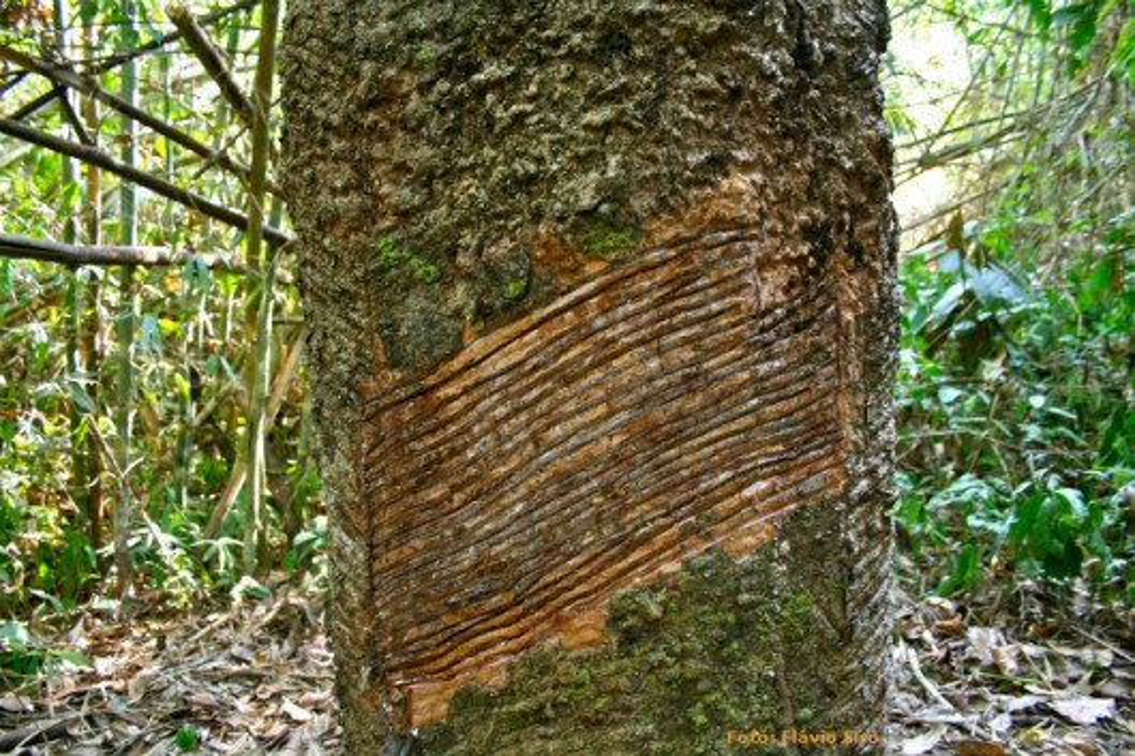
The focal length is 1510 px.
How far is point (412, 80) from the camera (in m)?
1.364
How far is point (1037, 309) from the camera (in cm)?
304.9
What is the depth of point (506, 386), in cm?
137.2
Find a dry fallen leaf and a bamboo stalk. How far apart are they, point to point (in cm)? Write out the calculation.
Dry fallen leaf: at (1084, 709), depth ≈ 204.8 cm
Bamboo stalk: at (93, 307), depth ≈ 293.3 cm
Difference in the image plane ≈ 172.5 cm
Depth difference = 293.3 − 204.8 = 88.5 cm
Straight-line distance = √(difference in the image plane² + depth difference²) = √(172.5² + 88.5²) = 193.9 cm
